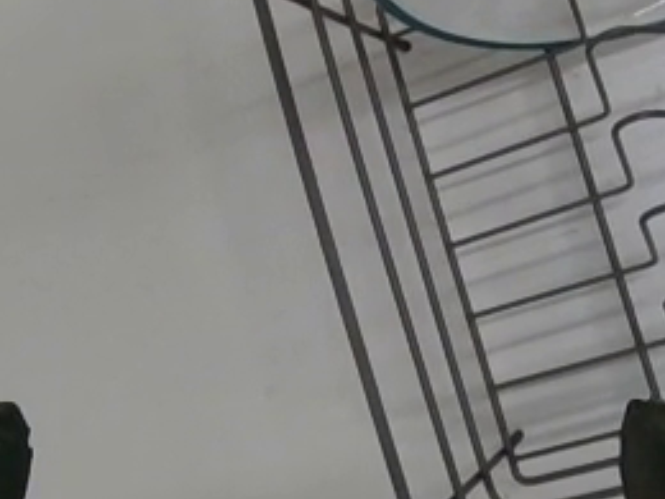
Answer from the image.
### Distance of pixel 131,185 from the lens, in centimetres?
Somewhere near 48.6 cm.

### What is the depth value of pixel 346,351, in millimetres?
It's 448 mm away.

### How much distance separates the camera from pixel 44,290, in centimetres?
That's 50.0 cm.

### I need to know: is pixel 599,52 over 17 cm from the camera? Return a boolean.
True

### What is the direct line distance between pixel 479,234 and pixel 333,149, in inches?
That's roughly 3.1 in.

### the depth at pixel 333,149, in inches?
About 17.8 in from the camera.

